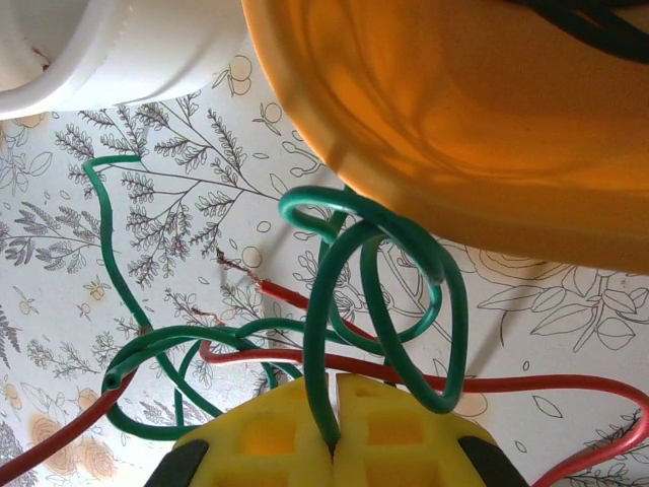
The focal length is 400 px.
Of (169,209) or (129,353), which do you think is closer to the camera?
(129,353)

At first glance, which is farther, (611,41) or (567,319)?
(567,319)

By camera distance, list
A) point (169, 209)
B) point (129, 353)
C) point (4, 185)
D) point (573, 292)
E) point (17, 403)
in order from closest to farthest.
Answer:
point (129, 353) < point (573, 292) < point (169, 209) < point (4, 185) < point (17, 403)

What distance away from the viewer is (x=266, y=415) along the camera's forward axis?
0.234ft

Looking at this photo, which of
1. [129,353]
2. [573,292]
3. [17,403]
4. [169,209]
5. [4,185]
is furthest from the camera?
[17,403]

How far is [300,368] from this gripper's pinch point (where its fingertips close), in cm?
6.6

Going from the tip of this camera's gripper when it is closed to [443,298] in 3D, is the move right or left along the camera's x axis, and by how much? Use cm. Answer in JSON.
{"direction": "right", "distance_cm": 3.7}

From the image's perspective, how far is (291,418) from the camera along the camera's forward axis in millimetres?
71

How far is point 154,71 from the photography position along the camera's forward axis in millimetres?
116

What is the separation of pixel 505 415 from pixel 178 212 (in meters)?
0.144

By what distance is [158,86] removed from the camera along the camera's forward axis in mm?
128

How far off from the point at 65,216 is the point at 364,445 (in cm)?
19.3

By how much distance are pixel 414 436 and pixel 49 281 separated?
21.5 centimetres

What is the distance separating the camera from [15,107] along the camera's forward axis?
0.102m

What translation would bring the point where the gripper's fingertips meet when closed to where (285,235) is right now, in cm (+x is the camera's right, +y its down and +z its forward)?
(-1.7, -3.8, 5.4)

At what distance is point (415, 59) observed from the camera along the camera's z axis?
0.358 ft

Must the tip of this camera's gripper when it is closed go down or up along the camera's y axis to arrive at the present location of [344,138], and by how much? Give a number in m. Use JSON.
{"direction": "up", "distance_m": 0.054}

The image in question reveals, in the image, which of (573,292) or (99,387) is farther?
(99,387)

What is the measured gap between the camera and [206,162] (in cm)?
15.4

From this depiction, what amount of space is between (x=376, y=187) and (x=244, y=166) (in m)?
0.091

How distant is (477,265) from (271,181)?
7.7 cm

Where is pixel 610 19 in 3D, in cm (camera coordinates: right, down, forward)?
(6.9, -5.4, 9.5)

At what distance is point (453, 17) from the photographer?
0.107m

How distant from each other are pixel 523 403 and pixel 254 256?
0.107 m

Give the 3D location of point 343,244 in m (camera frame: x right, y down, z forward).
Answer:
(0.002, 0.000, 0.060)

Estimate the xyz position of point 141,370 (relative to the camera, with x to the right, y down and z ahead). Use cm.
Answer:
(-9.2, 6.3, 19.5)

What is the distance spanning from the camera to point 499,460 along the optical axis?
0.189ft
